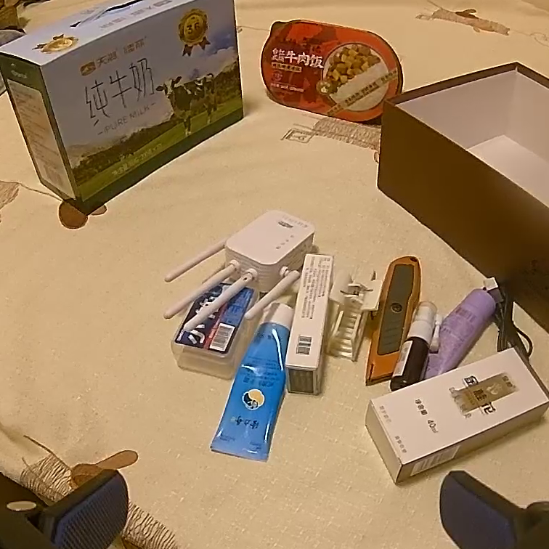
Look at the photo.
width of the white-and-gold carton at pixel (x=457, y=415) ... 0.07 m
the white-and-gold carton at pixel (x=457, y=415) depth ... 0.40 m
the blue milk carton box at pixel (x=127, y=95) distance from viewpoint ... 0.56 m
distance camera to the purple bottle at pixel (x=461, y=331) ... 0.47 m
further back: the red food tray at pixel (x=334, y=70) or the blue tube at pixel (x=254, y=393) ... the red food tray
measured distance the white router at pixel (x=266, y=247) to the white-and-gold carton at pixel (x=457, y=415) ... 0.23 m
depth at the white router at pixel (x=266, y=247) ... 0.50 m
